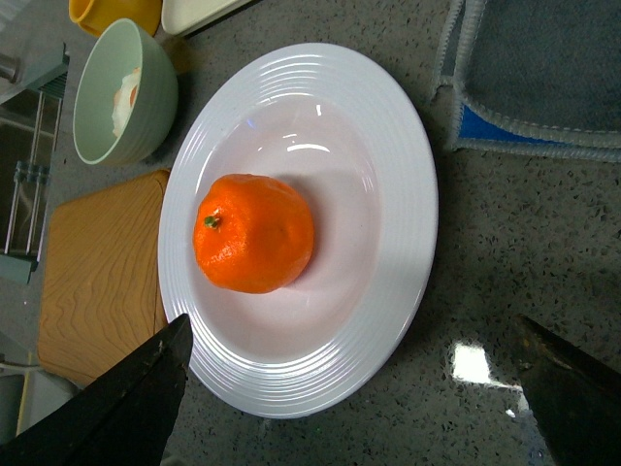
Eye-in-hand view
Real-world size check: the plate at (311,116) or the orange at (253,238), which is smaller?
The orange

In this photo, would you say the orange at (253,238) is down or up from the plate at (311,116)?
Down

